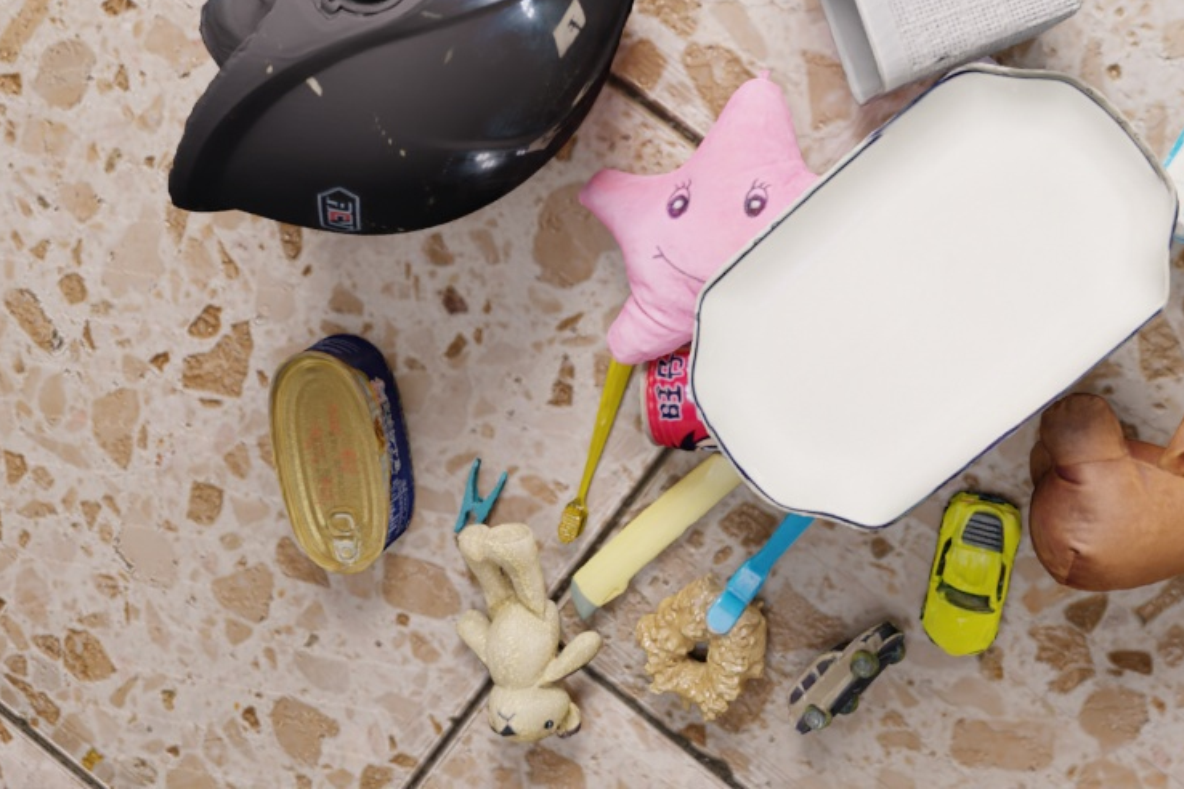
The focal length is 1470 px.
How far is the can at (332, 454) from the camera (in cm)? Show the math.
Edge pixels: (319, 340), (364, 569)
Actual size across the view ≈ 15.0 cm
Apparent size = √((364 − 319)² + (569 − 340)²) = 233 px
Distance from the camera = focal length × actual size / apparent size = 1470 × 15.0 / 233 = 94.6 cm
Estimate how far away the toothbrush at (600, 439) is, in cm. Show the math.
Edge pixels: (622, 362), (566, 543)
Actual size across the view ≈ 11.8 cm
Apparent size = √((622 − 566)² + (543 − 362)²) = 189 px
Distance from the camera = focal length × actual size / apparent size = 1470 × 11.8 / 189 = 91.8 cm
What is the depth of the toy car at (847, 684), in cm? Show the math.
Edge pixels: (794, 727), (896, 626)
Actual size across the view ≈ 8.8 cm
Apparent size = √((896 − 794)² + (727 − 626)²) = 144 px
Distance from the camera = focal length × actual size / apparent size = 1470 × 8.8 / 144 = 89.8 cm
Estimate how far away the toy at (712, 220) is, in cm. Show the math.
Edge pixels: (773, 82), (614, 359)
Actual size across the view ≈ 18.3 cm
Apparent size = √((773 − 614)² + (359 − 82)²) = 319 px
Distance from the camera = focal length × actual size / apparent size = 1470 × 18.3 / 319 = 84.3 cm
